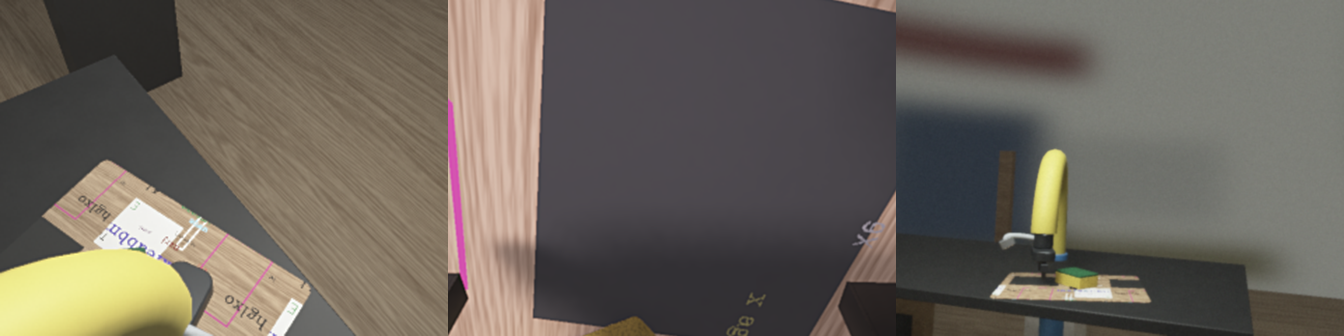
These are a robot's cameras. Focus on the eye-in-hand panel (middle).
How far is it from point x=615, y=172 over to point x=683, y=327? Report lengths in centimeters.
Close to 7.6 cm.
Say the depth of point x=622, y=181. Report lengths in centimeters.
The depth is 11.6 cm.
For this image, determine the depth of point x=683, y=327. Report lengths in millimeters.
I'd estimate 154 mm.
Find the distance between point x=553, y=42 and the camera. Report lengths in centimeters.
About 9.2 cm from the camera.
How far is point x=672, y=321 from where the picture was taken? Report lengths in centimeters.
Depth: 15.2 cm.
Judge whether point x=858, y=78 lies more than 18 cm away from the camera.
No
